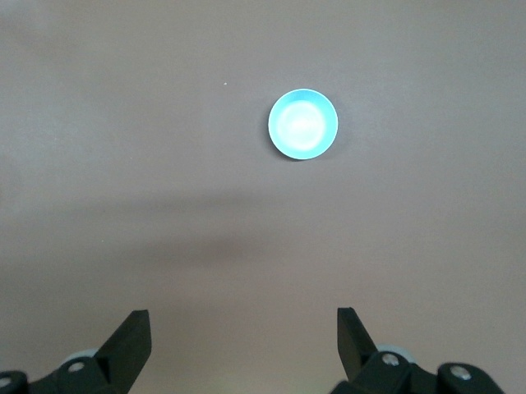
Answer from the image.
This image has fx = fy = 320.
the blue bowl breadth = 124 millimetres
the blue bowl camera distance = 585 millimetres
